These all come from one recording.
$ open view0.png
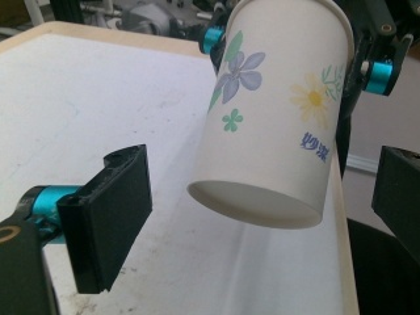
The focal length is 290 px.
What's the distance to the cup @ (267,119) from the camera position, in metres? Roughly 0.100 meters
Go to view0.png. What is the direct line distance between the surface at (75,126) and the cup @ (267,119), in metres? Roughly 0.295 meters
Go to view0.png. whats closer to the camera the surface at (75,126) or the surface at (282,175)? The surface at (282,175)
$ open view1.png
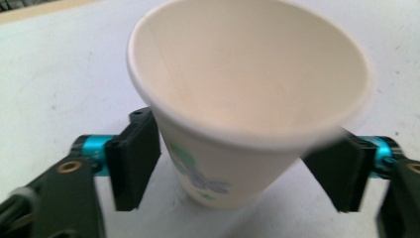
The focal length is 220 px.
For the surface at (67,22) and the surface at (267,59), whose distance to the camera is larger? The surface at (67,22)
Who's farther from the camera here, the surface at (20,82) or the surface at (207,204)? The surface at (20,82)
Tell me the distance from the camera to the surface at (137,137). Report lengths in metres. Roughly 0.076 meters
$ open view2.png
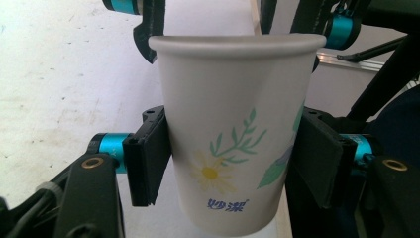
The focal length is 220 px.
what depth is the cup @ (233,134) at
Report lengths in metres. Roughly 0.069 meters
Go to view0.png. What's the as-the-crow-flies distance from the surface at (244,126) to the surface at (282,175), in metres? Roughly 0.022 meters
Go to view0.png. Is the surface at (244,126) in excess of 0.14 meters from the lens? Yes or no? No
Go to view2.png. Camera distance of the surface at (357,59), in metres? Roughly 1.122 meters
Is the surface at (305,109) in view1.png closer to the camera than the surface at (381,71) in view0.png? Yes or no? Yes
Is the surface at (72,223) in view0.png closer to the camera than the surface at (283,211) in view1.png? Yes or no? Yes
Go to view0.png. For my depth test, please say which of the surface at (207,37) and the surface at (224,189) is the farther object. The surface at (207,37)
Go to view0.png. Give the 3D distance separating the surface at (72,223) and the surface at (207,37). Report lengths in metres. Roughly 0.130 meters
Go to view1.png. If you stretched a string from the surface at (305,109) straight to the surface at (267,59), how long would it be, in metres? Roughly 0.027 meters
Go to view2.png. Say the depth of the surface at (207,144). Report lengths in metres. Roughly 0.073 meters
